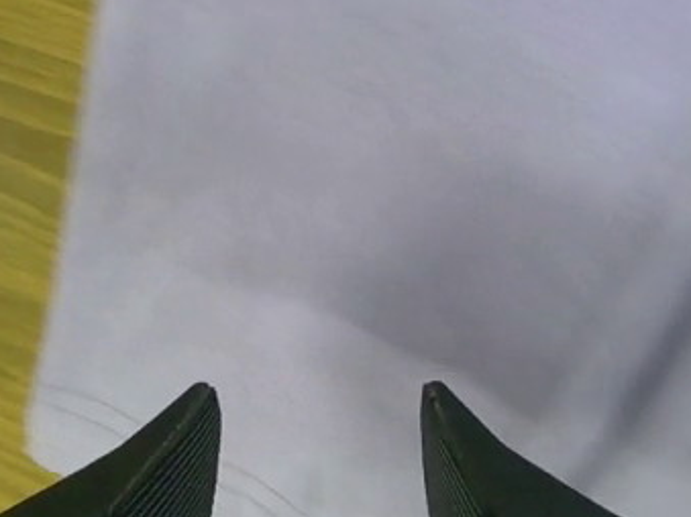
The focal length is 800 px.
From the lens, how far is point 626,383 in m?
0.163

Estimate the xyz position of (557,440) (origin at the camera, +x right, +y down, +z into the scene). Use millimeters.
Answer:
(47, 40, 174)

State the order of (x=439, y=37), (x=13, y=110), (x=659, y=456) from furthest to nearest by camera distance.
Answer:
(x=13, y=110)
(x=659, y=456)
(x=439, y=37)

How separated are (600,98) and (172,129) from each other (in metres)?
0.088

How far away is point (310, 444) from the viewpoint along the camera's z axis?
0.646 feet

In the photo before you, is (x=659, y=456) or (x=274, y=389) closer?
(x=659, y=456)

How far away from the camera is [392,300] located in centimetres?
17.3

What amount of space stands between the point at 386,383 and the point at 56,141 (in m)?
0.095

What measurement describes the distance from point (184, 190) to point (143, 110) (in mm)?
19

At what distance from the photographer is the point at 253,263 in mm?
181

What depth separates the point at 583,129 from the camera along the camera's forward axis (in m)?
0.145

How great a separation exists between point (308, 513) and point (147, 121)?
0.349 ft

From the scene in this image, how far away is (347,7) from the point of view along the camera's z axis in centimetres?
15.1

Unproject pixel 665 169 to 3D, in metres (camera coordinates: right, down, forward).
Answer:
(0.057, -0.016, 0.143)

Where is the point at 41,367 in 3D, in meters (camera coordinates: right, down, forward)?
(-0.084, 0.030, 0.220)

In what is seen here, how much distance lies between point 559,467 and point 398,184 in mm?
73

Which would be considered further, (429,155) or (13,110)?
(13,110)

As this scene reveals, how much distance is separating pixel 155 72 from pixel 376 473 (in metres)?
0.105

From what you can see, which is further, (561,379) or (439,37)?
(561,379)

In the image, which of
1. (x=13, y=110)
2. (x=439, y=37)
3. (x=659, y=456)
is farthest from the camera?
(x=13, y=110)

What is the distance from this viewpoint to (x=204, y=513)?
132 millimetres

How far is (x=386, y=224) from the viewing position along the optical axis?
0.166 m

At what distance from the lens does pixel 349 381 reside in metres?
0.186
